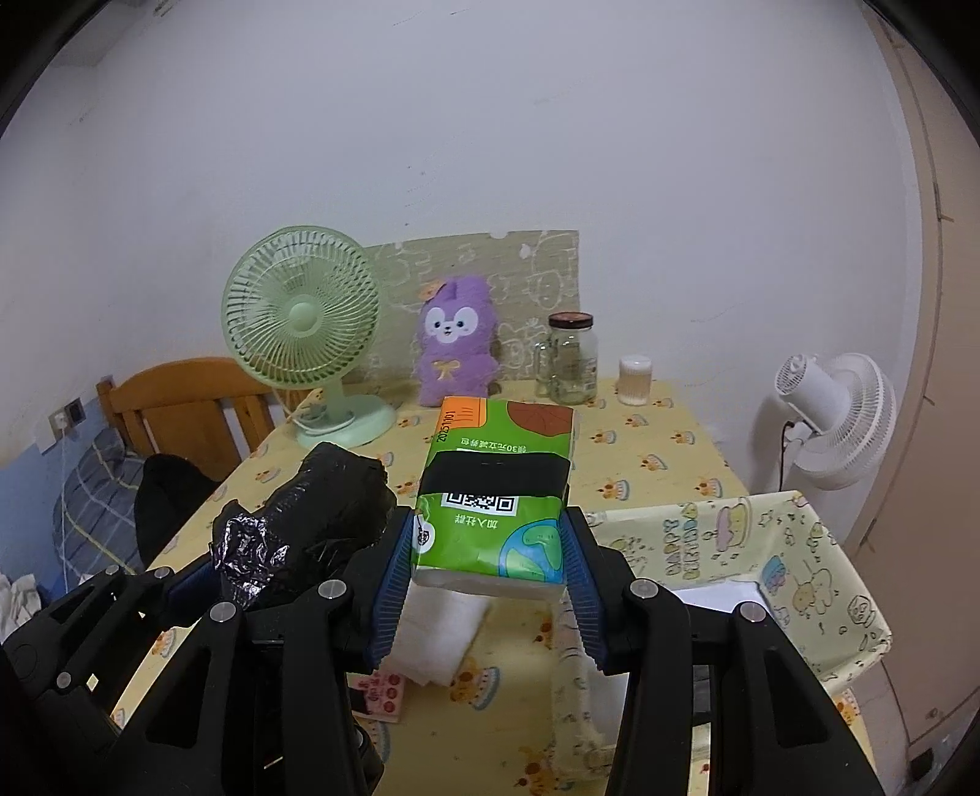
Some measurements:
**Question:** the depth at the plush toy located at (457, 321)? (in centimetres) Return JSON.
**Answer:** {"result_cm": 58.9}

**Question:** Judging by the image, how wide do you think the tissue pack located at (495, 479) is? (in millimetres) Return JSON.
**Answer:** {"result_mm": 45}

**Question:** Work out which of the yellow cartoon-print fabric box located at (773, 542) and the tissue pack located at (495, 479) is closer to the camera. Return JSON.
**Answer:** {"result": "tissue pack"}

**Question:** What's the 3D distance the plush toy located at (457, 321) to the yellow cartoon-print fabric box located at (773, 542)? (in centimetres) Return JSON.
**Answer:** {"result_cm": 52.2}

